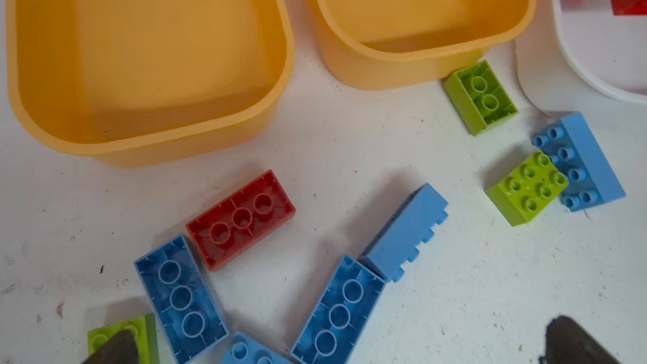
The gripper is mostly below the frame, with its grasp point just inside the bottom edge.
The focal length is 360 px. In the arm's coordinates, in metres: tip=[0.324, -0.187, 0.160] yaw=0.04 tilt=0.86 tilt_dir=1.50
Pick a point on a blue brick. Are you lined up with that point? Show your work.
Blue brick: pixel (185, 307)
Going straight down, the gripper lands at: (279, 327)
Gap right in the picture ≈ -0.057 m
Gap up in the picture ≈ 0.012 m
Picture right, in the arm's axes = (cos(yaw), sin(yaw)) = (cos(0.04), sin(0.04)) = (0.999, 0.040)
Picture up, in the arm's axes = (-sin(yaw), cos(yaw)) = (-0.040, 0.999)
Move = gap right * picture right + gap up * picture up = -0.057 * (0.999, 0.040) + 0.012 * (-0.040, 0.999) = (-0.057, 0.010) m
New position = tip + move = (0.324, -0.187) + (-0.057, 0.010) = (0.267, -0.177) m
Distance to move = sqrt((-0.057)^2 + 0.010^2) = 0.058 m
Lined up (within 0.02 m)? 0.058 >= 0.02, so no
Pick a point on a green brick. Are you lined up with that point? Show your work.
Green brick: pixel (523, 194)
Going straight down, the gripper lands at: (279, 327)
Gap right in the picture ≈ 0.172 m
Gap up in the picture ≈ 0.080 m
Picture right, in the arm's axes = (cos(yaw), sin(yaw)) = (cos(0.04), sin(0.04)) = (0.999, 0.040)
Picture up, in the arm's axes = (-sin(yaw), cos(yaw)) = (-0.040, 0.999)
Move = gap right * picture right + gap up * picture up = 0.172 * (0.999, 0.040) + 0.080 * (-0.040, 0.999) = (0.169, 0.087) m
New position = tip + move = (0.324, -0.187) + (0.169, 0.087) = (0.493, -0.100) m
Distance to move = sqrt(0.169^2 + 0.087^2) = 0.190 m
Lined up (within 0.02 m)? 0.190 >= 0.02, so no
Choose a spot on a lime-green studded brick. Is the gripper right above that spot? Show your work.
Lime-green studded brick: pixel (473, 87)
Going straight down, the gripper lands at: (279, 327)
Gap right in the picture ≈ 0.146 m
Gap up in the picture ≈ 0.159 m
Picture right, in the arm's axes = (cos(yaw), sin(yaw)) = (cos(0.04), sin(0.04)) = (0.999, 0.040)
Picture up, in the arm's axes = (-sin(yaw), cos(yaw)) = (-0.040, 0.999)
Move = gap right * picture right + gap up * picture up = 0.146 * (0.999, 0.040) + 0.159 * (-0.040, 0.999) = (0.139, 0.165) m
New position = tip + move = (0.324, -0.187) + (0.139, 0.165) = (0.463, -0.022) m
Distance to move = sqrt(0.139^2 + 0.165^2) = 0.216 m
Lined up (within 0.02 m)? 0.216 >= 0.02, so no
